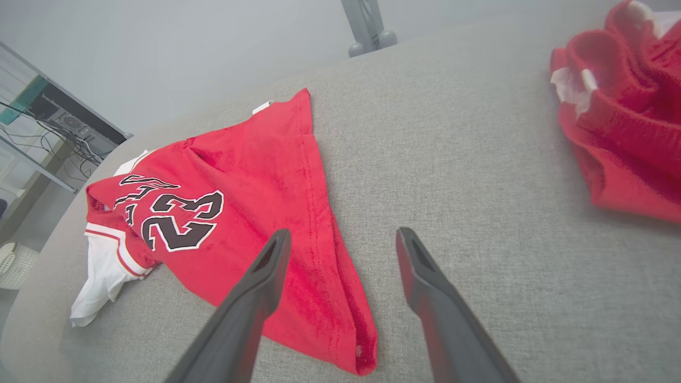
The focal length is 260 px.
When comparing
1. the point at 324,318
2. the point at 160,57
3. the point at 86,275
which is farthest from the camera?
the point at 160,57

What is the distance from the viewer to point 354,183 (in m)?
0.225

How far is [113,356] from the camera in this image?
0.816 feet

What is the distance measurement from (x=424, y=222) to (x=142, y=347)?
276 millimetres

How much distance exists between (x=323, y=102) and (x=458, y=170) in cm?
18.4

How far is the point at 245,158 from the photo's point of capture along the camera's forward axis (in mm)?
289

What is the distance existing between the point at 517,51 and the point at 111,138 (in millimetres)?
1860

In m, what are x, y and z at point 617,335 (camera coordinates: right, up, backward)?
(0.133, -0.069, -0.118)

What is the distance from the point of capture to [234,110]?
414 mm

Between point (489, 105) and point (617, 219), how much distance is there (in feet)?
0.395

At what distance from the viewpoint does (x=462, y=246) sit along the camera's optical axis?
0.166 metres

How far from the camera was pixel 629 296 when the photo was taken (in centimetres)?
12.2

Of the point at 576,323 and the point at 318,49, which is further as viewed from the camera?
the point at 318,49

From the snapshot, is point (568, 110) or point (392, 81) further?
point (392, 81)

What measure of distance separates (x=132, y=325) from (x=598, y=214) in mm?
387

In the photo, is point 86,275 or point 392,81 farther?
point 86,275

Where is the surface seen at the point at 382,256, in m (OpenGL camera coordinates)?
(0.030, -0.045, -0.183)

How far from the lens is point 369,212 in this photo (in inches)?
8.05

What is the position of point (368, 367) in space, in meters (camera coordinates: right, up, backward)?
(0.017, -0.101, -0.150)

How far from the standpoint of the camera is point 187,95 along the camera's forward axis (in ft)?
2.693

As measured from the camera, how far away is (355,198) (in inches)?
8.53

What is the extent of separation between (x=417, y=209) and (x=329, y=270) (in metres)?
0.076

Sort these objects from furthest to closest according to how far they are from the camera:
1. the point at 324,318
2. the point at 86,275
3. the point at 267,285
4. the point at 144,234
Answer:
the point at 86,275
the point at 144,234
the point at 324,318
the point at 267,285
